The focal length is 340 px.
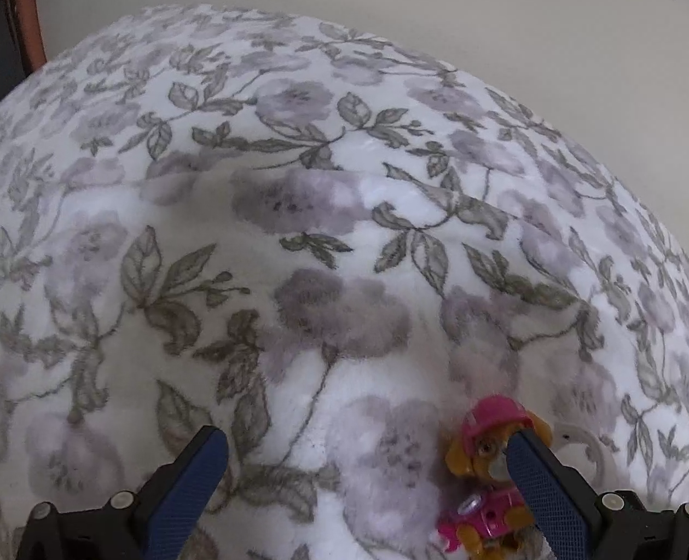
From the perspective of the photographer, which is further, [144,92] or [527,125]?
[527,125]

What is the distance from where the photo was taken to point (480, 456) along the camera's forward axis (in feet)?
0.381

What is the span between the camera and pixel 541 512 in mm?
68

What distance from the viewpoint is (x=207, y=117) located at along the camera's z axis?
0.720 ft

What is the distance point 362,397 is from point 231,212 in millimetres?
120

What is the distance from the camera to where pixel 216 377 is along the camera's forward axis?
13.9 centimetres

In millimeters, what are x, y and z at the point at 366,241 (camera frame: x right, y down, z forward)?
(12, -21, 182)

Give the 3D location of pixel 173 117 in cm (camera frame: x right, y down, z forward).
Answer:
(-13.3, -13.2, 21.8)

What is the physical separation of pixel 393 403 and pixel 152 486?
109 mm

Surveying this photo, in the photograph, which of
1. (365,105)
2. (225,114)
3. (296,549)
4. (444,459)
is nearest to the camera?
(296,549)

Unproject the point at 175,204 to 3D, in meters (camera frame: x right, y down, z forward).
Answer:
(-0.097, -0.046, 0.175)

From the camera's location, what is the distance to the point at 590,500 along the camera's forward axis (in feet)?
0.174

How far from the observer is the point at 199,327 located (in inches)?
5.85

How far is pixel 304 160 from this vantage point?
0.206 meters

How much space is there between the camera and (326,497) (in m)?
0.122

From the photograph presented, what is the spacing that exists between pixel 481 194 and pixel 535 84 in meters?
0.211

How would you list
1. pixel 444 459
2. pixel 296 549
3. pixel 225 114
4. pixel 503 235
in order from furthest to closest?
pixel 225 114 → pixel 503 235 → pixel 444 459 → pixel 296 549

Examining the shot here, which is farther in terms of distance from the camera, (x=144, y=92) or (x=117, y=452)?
(x=144, y=92)

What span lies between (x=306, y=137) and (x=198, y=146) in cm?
7.5

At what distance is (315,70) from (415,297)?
23.3 centimetres

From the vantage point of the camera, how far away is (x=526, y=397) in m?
0.154

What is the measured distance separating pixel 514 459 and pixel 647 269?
277mm

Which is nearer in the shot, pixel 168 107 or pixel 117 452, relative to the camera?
pixel 117 452
